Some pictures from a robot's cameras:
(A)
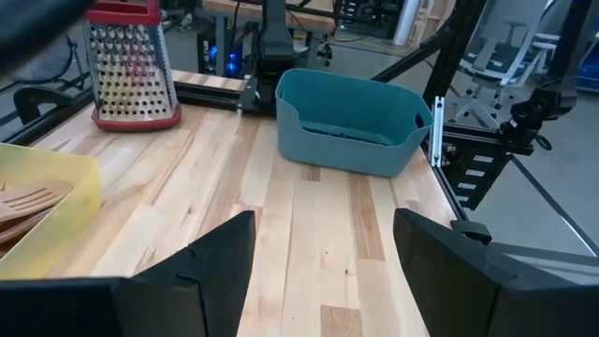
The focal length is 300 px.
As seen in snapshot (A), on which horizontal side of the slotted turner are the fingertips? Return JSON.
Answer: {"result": "right"}
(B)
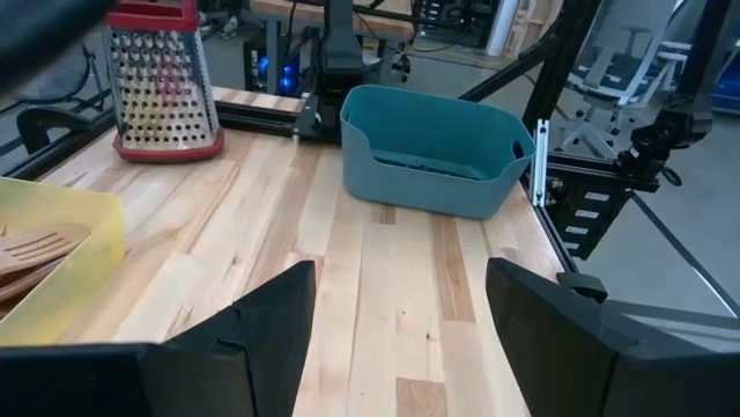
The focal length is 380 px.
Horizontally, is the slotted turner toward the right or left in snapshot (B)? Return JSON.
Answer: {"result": "left"}
